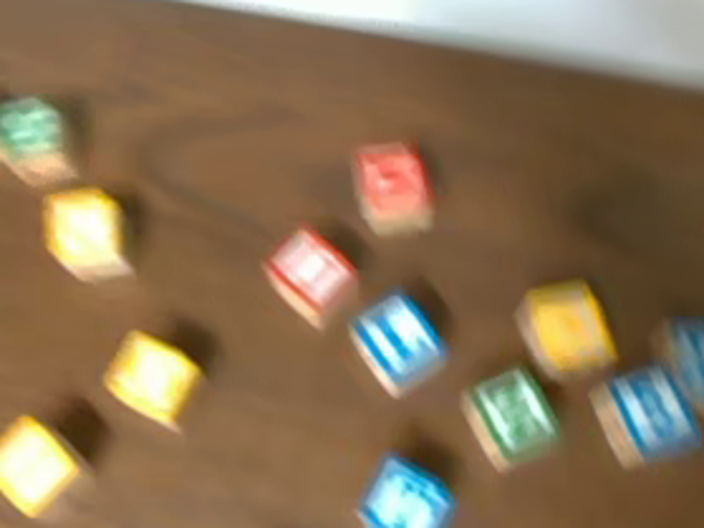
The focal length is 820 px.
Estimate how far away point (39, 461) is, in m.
0.364
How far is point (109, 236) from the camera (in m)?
0.404
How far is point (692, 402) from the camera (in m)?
0.371
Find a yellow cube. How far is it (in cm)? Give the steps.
Pixel: (150, 380)
Opposite edges: (137, 408), (168, 345)
Apparent size = √((168 − 137)² + (408 − 345)²) = 70 px
Actual size ≈ 3.2 cm
Depth = focal length × actual size / apparent size = 820 × 3.2 / 70 = 37.5 cm
